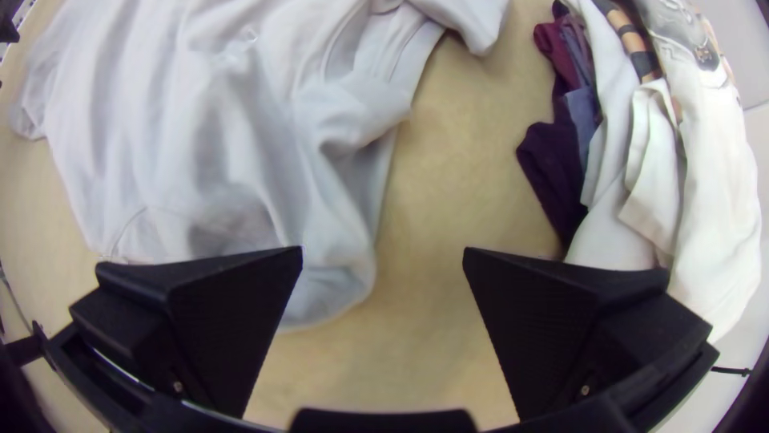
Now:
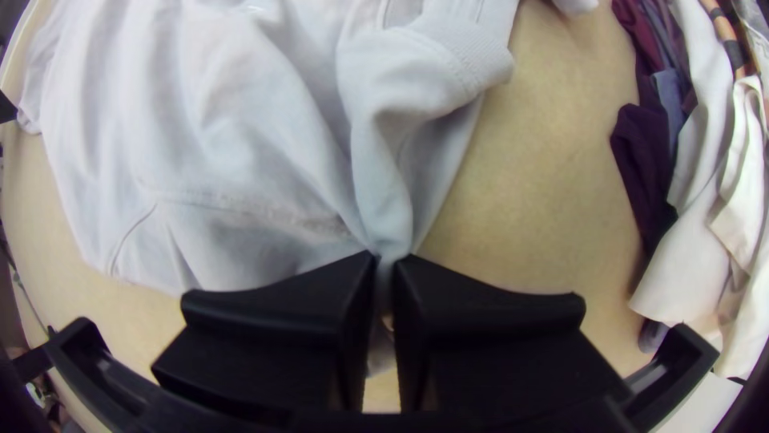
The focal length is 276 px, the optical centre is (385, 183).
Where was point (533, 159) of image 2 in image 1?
[437, 171]
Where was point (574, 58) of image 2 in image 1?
[484, 88]
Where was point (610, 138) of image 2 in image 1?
[516, 151]
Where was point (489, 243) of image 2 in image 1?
[401, 235]
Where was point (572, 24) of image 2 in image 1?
[486, 59]
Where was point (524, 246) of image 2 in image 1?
[432, 239]
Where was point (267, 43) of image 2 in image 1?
[239, 86]
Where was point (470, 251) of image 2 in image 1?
[385, 240]
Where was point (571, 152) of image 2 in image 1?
[474, 165]
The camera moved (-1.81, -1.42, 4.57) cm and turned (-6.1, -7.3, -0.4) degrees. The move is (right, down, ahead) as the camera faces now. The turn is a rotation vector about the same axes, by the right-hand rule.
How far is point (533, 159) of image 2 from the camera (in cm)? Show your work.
Same point in image 1: (437, 171)
Lens distortion: too large to triangulate
Depth ≈ 12.4 cm
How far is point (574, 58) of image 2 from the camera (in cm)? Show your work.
Same point in image 1: (484, 88)
Lens distortion: too large to triangulate
Depth ≈ 13.0 cm
